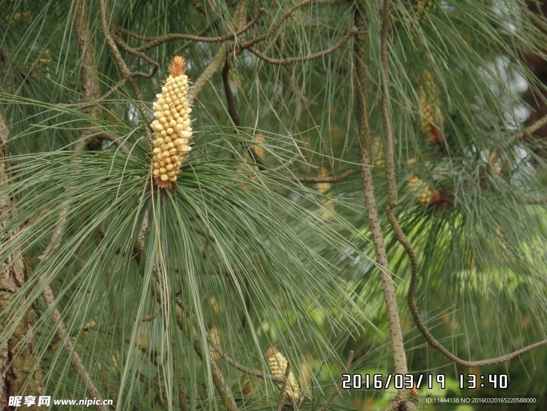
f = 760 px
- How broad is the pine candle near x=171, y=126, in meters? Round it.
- 0.03 meters.
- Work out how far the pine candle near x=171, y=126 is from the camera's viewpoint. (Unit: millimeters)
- 601 millimeters.
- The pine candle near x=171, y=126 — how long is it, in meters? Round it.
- 0.10 meters.
